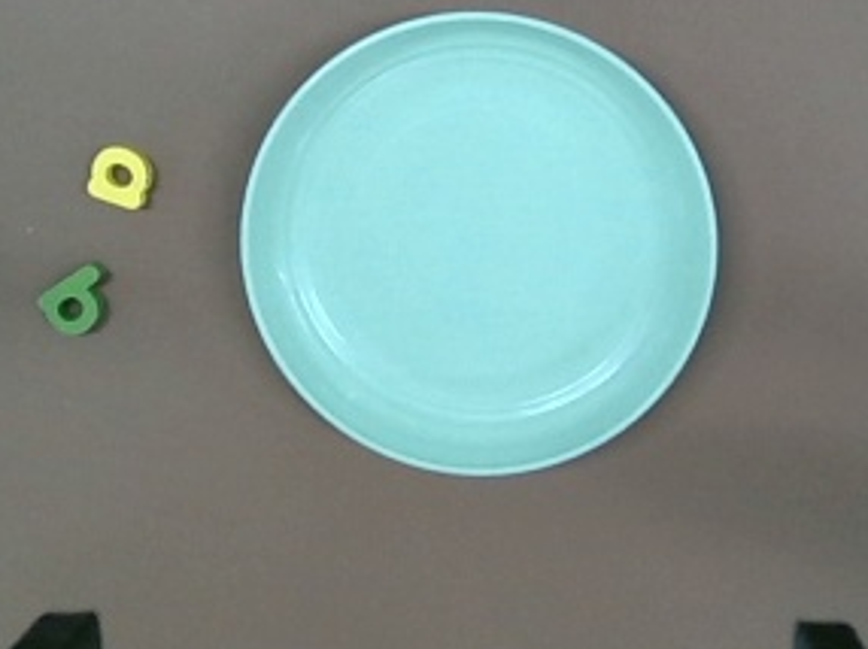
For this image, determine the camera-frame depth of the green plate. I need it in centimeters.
50.9cm.
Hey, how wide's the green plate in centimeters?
19.8cm.
